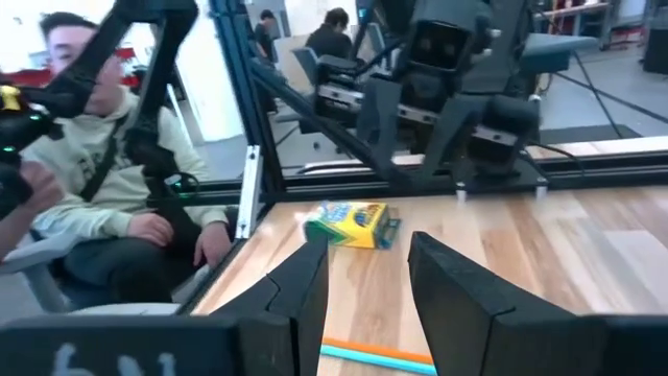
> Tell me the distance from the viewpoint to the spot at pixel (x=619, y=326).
The range from the camera to the spot at pixel (x=619, y=326) is 0.036 metres.
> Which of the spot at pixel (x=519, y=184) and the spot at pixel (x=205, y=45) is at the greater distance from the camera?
When the spot at pixel (x=519, y=184) and the spot at pixel (x=205, y=45) are compared by camera distance, the farther is the spot at pixel (x=205, y=45).
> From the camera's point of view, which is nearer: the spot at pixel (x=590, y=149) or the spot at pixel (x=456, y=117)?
Of the two, the spot at pixel (x=590, y=149) and the spot at pixel (x=456, y=117), the one nearest the camera is the spot at pixel (x=456, y=117).
